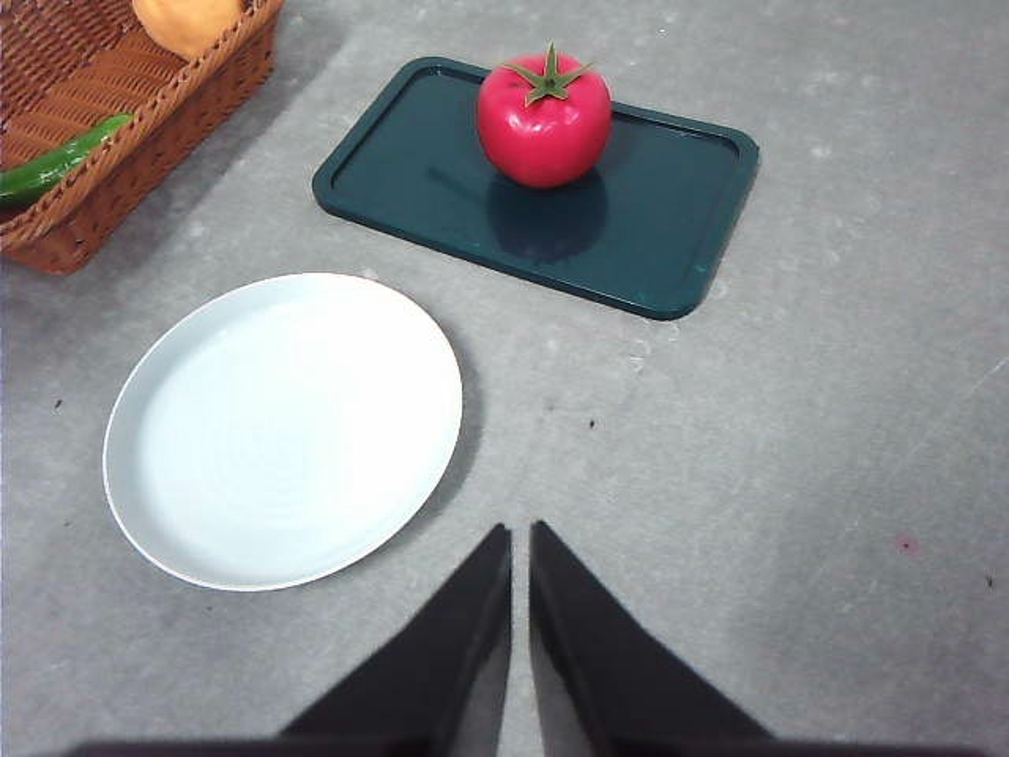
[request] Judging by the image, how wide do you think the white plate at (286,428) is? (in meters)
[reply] Probably around 0.18 meters.
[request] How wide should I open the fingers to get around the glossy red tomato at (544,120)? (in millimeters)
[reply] Maybe 82 millimeters.
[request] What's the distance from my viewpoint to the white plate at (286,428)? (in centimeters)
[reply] About 38 centimeters.
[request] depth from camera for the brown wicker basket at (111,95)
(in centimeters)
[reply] 53 centimeters or so.
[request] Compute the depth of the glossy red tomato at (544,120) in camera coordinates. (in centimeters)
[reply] It's 41 centimeters away.
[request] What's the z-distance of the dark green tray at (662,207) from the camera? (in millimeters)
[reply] Depth: 449 millimeters.
